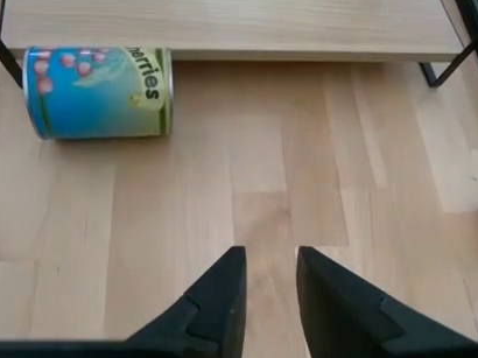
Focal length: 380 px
Sideways, where's the blue can compared to the fingertips?
A: right 108 millimetres
B: left 108 millimetres
B
Robot, how far forward along the gripper's pointing direction is the blue can from your fingertips?
A: 276 millimetres
B: 423 millimetres
C: 180 millimetres
C
